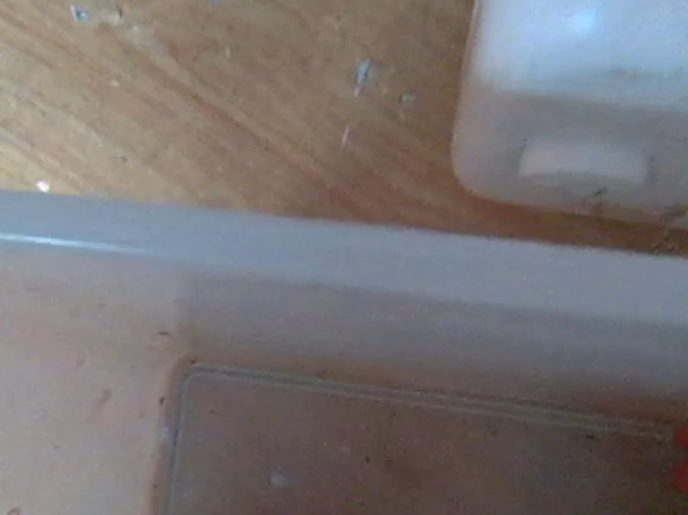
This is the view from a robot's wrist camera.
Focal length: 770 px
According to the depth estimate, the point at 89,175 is 11.7 cm from the camera.
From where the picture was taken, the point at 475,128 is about 8.1 cm away.
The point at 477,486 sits 10.5 cm from the camera.
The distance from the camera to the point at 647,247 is 10.8 cm.
